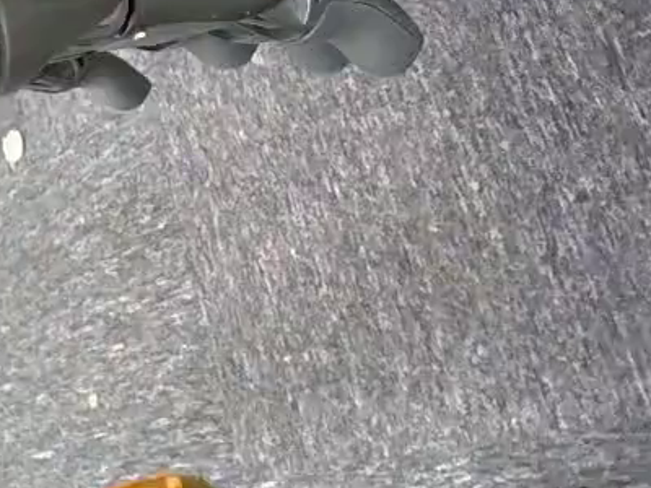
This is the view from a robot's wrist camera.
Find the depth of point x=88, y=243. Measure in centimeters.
About 89 cm from the camera.
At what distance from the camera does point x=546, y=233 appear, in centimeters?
It's 59 cm away.
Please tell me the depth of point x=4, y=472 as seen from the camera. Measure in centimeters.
It's 99 cm away.
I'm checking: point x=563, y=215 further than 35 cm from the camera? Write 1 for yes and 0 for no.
1
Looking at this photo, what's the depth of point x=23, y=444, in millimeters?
The camera is 966 mm from point x=23, y=444.
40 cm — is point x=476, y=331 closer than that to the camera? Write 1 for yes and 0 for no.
0
